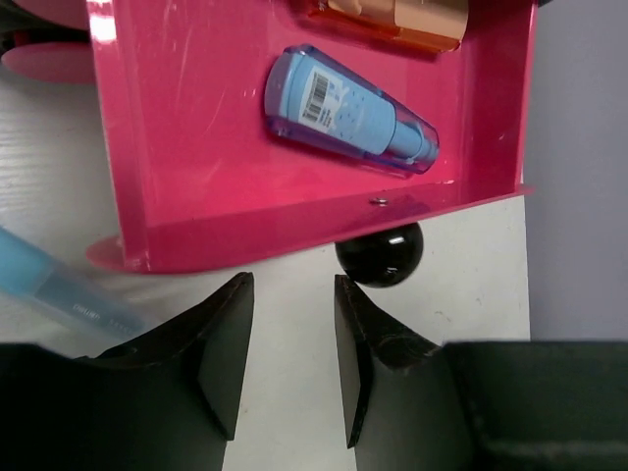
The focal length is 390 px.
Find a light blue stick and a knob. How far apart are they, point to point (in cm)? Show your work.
Light blue stick: at (348, 112), depth ≈ 12.4 cm
Knob: at (380, 253), depth ≈ 12.6 cm
Difference across the image ≈ 4.7 cm
Depth difference = 12.6 - 12.4 = 0.2 cm
Straight-line distance = sqrt(difference across the image^2 + depth difference^2) = sqrt(4.7^2 + 0.2^2) = 4.7 cm
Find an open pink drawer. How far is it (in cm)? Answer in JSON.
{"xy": [197, 147], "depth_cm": 10.5}
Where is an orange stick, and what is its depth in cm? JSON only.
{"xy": [392, 20], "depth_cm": 13.4}
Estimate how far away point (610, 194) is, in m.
0.50
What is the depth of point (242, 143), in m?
0.11
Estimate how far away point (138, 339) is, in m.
0.09
